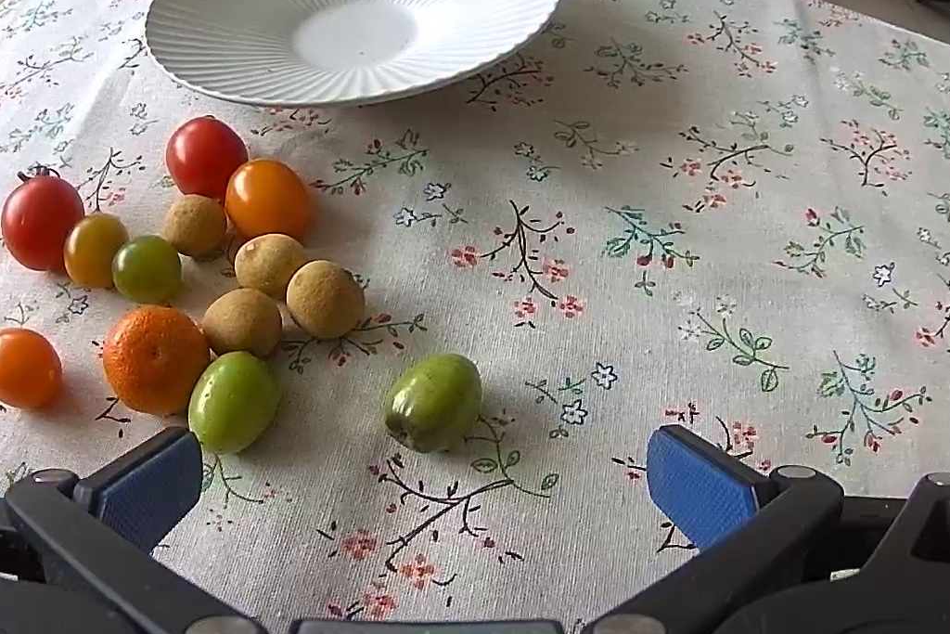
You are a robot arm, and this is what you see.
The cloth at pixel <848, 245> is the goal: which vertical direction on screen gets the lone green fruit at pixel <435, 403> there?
Up
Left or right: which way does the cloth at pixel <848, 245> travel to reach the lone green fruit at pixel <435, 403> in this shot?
Left
